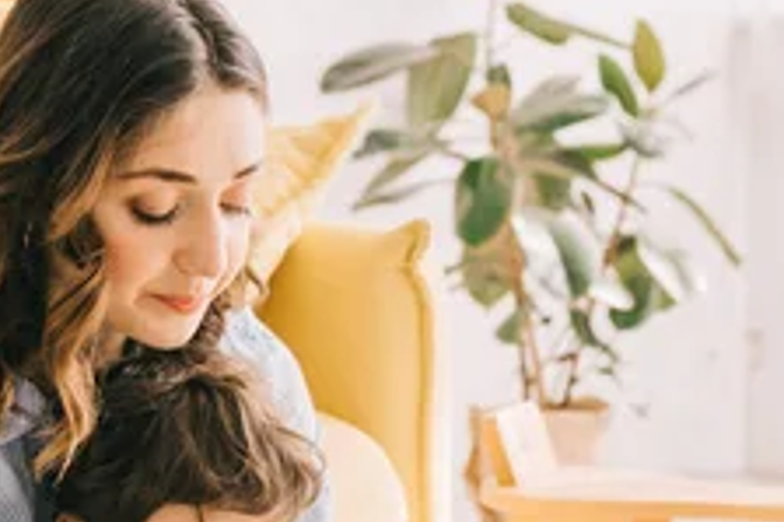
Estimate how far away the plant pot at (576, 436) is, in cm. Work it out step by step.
Edges: (543, 419), (610, 419)
True span ≈ 10.9 cm
Span in pixels = 610 - 543 = 67 px
Focal length ≈ 2590 px
Depth = focal length × true span / span in pixels = 2590 × 10.9 / 67 = 421.4 cm
